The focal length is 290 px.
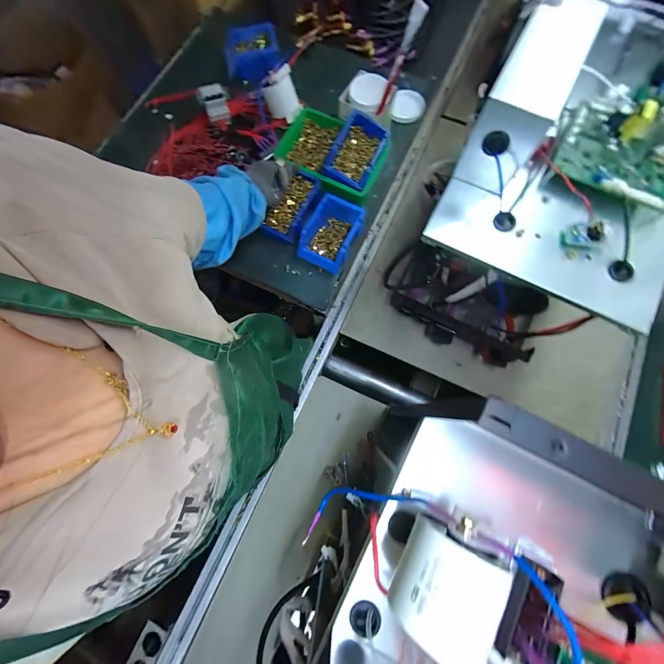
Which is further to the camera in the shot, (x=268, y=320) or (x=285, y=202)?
(x=285, y=202)

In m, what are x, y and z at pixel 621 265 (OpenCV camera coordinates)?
(0.362, -0.083, 0.366)

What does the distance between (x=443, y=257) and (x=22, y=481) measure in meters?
0.66

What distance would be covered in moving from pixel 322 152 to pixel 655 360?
0.94 meters

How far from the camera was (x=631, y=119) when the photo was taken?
37.1 centimetres

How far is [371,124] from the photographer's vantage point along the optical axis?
2.254 feet

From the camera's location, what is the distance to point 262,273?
0.70 metres

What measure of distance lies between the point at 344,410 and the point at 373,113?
698 millimetres

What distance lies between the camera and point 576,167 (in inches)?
14.75

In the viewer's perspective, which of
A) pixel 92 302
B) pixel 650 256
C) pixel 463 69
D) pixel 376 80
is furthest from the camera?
pixel 463 69

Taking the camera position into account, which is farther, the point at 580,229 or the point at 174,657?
the point at 174,657

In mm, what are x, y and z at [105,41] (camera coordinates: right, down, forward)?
(-983, -1256, 1267)

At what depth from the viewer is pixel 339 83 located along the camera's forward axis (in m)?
0.80

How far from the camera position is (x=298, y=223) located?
0.68 metres

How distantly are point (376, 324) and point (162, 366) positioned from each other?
0.53 m

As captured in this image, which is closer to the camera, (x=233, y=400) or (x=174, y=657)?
(x=233, y=400)

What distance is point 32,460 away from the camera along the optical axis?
5.99 inches

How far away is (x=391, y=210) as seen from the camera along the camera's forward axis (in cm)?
79.7

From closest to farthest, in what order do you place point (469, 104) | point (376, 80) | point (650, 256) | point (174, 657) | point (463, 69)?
1. point (650, 256)
2. point (174, 657)
3. point (376, 80)
4. point (469, 104)
5. point (463, 69)

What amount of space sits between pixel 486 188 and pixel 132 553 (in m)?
0.52

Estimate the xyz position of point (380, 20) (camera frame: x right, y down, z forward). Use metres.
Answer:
(0.154, -0.982, 0.922)

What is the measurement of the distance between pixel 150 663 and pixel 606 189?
108.4 centimetres

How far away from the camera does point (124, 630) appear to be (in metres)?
0.92
